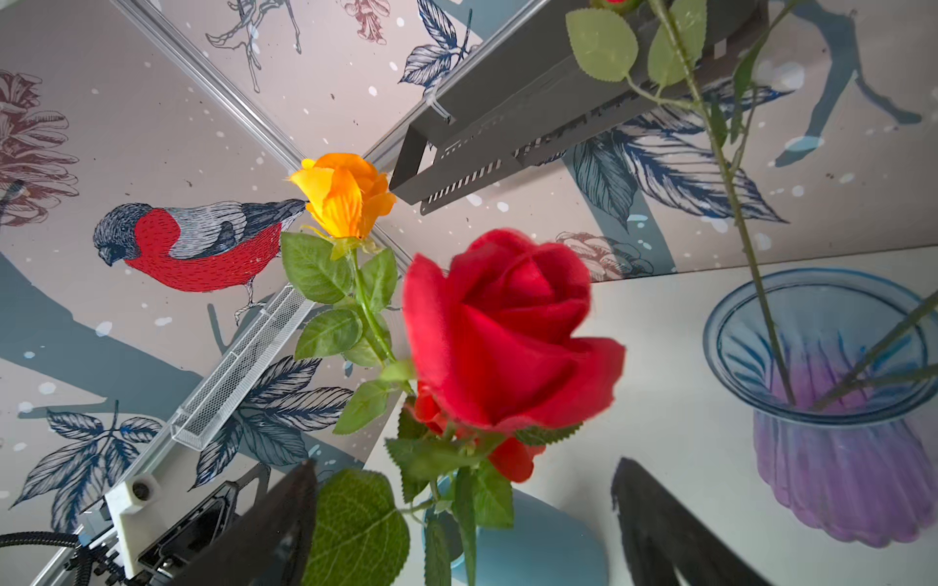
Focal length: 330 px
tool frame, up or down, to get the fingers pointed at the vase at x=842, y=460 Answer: down
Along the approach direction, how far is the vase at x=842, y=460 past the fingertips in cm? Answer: 8.5 centimetres
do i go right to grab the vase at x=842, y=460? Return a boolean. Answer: true
